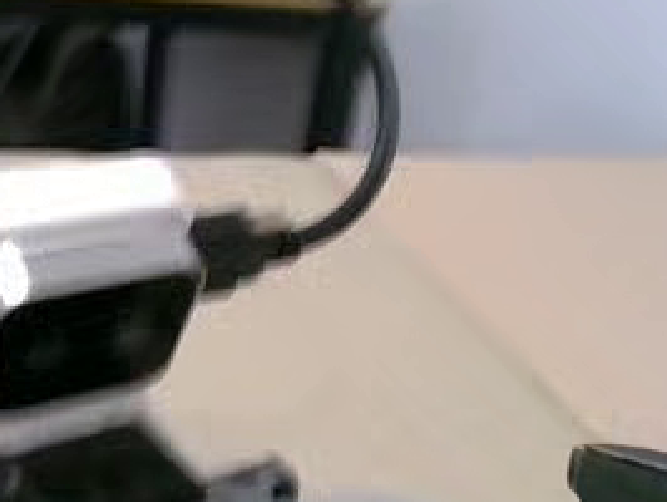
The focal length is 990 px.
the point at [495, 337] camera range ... 548 mm
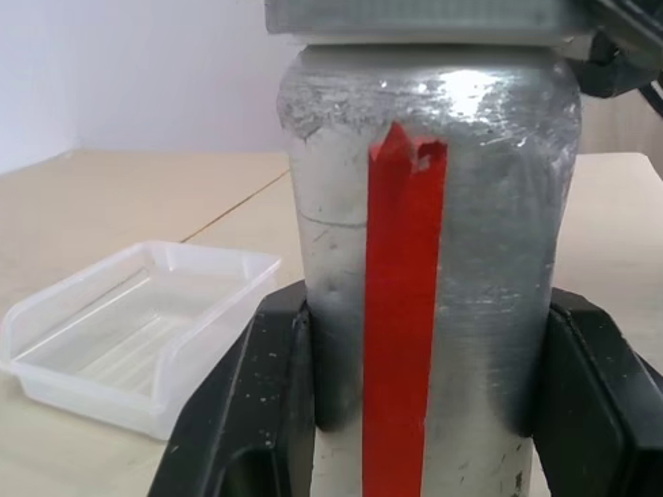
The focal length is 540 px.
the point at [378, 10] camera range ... 61 mm
